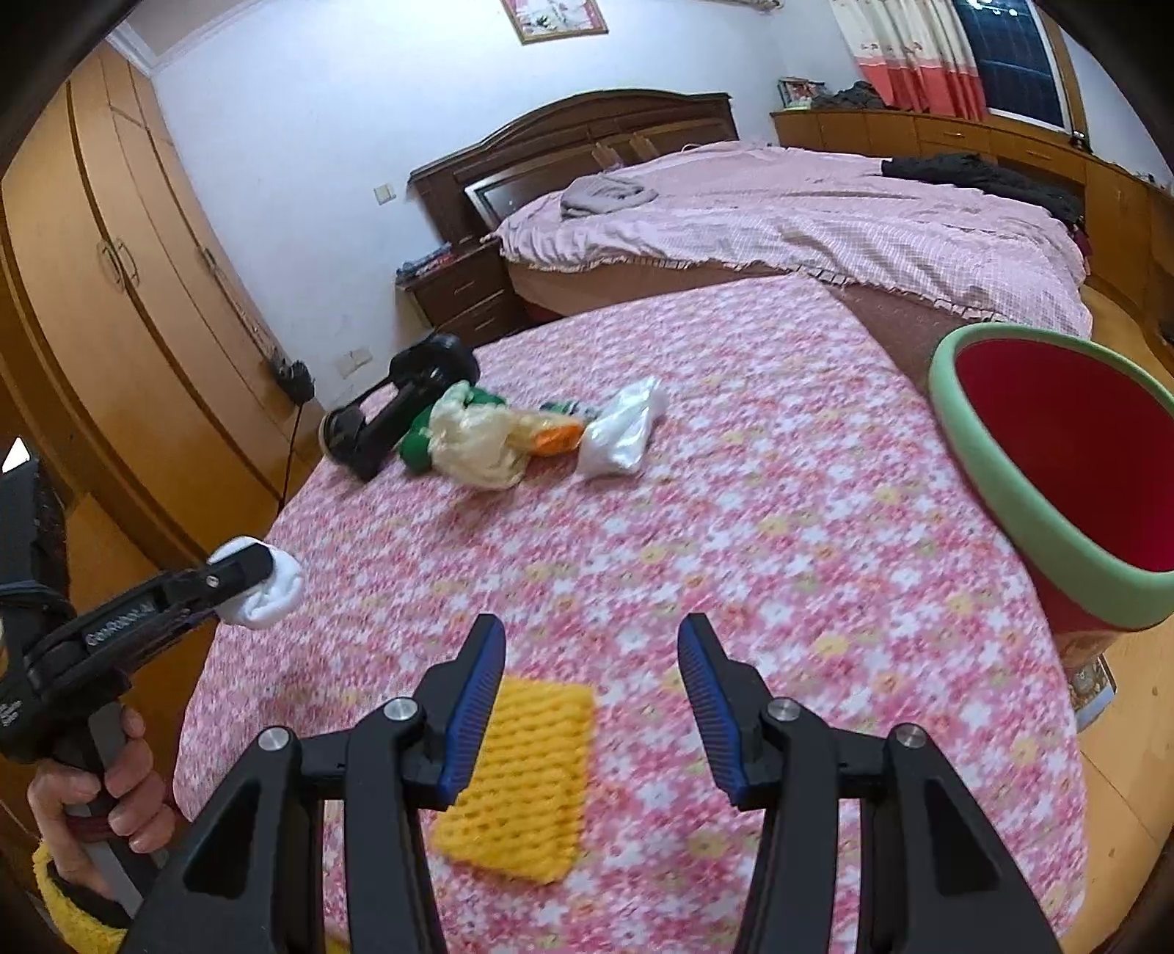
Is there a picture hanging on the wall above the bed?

Yes

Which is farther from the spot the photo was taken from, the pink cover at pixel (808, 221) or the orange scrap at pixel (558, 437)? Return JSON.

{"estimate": "pink cover"}

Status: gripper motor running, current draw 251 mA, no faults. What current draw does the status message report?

251 mA

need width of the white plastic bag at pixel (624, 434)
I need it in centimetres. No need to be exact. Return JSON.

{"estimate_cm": 3}

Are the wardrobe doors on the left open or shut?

Shut

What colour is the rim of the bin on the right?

Light green

